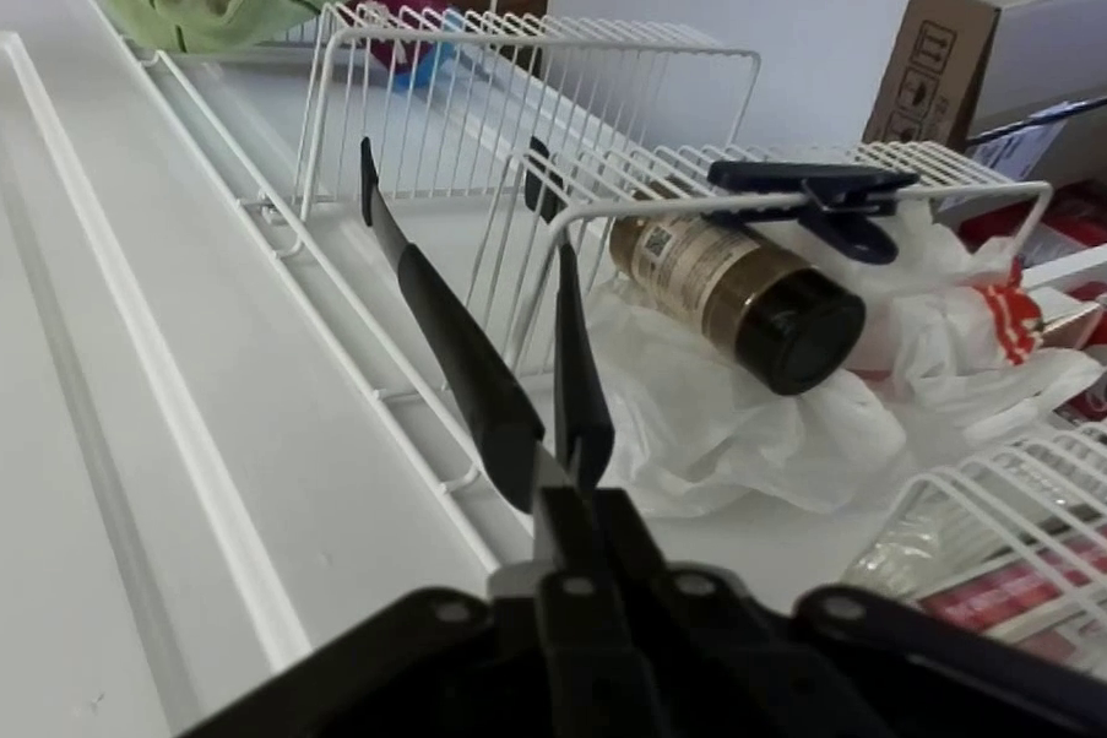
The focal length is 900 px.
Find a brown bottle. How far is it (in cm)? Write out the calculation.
Location: (710, 282)
Endpoints: (701, 334), (765, 238)
Size in pixels = √((765 - 701)² + (334 - 238)²) = 115 px
True size ≈ 4.2 cm
Distance from the camera = focal length × true size / size in pixels = 900 × 4.2 / 115 = 32.9 cm
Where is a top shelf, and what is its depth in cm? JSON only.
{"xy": [967, 483], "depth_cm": 22.0}
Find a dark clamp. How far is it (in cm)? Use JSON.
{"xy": [814, 189], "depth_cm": 33.1}
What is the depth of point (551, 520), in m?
0.154
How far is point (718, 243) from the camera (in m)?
0.344
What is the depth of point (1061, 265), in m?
0.747
